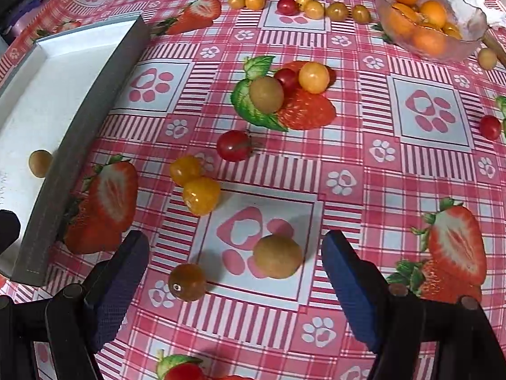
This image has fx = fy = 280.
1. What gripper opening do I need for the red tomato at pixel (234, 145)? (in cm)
2.4 centimetres
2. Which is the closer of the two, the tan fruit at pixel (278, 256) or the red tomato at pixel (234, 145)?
the tan fruit
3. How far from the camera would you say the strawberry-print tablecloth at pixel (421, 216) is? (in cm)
14.7 centimetres
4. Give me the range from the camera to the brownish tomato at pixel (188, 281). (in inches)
5.5 inches
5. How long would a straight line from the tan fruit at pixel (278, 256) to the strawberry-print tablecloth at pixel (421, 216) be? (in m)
0.100 metres
